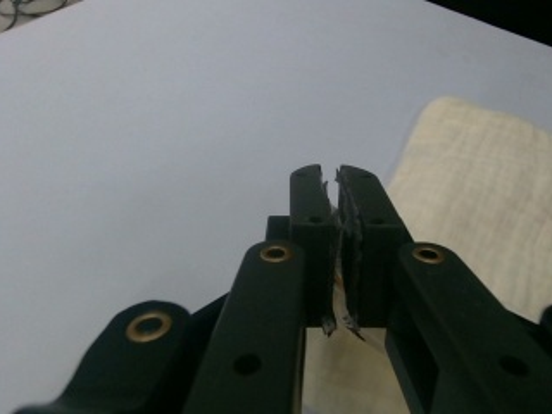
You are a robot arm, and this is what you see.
Compute the depth of the cream cloth at (535,214) in camera coordinates. (in inches)

7.3 in

Estimate, in the real 3D scene, the distance from the point at (280,152) to the cream cloth at (535,214). (in inches)

5.5 in

the point at (87,325) or the point at (311,100) nearer to camera

the point at (87,325)

Tell me the distance from the camera to the point at (280,152). (in inches)

8.4 in

Are the camera and the point at (140,268) separated by more than 12 in?

no

Find the depth of the point at (154,94). (in inches)

9.6 in

